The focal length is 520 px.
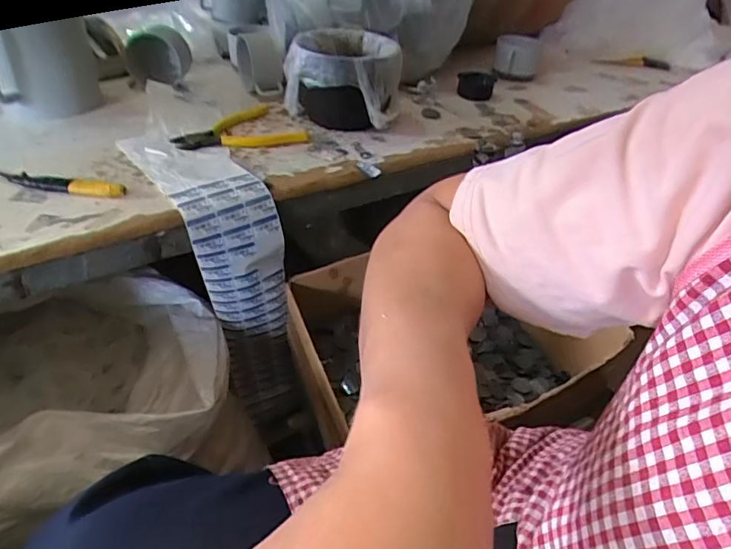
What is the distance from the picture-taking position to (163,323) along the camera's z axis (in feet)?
2.356

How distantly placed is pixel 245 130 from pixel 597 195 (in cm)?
60.6

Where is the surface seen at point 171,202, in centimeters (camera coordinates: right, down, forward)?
(-21.6, -8.1, 58.1)

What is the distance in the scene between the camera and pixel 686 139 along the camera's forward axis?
225mm

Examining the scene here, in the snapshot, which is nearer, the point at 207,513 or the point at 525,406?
the point at 207,513

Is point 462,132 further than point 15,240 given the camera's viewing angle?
Yes

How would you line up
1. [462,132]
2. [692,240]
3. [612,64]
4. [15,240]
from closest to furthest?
[692,240]
[15,240]
[462,132]
[612,64]

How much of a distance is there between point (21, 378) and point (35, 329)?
7.8cm

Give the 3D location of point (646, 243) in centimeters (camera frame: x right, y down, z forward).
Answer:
(13.0, -1.4, 24.1)

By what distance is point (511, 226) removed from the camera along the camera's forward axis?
0.290m

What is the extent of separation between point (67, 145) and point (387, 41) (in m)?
0.480

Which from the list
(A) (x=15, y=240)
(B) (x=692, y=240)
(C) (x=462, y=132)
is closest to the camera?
(B) (x=692, y=240)

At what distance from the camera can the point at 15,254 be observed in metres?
0.489

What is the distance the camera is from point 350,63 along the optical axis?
693 millimetres

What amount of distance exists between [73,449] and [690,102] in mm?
640

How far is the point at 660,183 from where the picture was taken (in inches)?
9.13

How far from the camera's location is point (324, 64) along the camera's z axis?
0.693 m

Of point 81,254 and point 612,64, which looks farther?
point 612,64

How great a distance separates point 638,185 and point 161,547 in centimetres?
35.7

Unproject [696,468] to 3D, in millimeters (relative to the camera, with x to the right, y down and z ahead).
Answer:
(123, 72, 193)

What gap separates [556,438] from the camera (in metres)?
0.490

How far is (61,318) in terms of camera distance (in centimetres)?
71.8

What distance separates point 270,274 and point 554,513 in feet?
1.607
